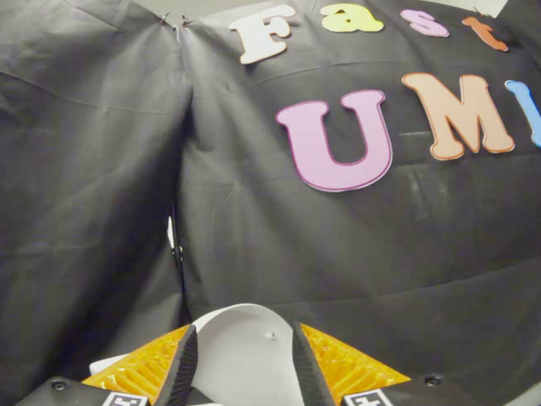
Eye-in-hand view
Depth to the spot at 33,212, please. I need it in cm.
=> 34.0 centimeters
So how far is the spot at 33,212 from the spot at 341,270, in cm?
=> 67.5 centimeters
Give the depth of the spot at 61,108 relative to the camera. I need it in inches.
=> 17.2 inches
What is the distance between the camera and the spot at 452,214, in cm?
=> 57.8 centimeters
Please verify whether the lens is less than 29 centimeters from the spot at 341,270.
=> no
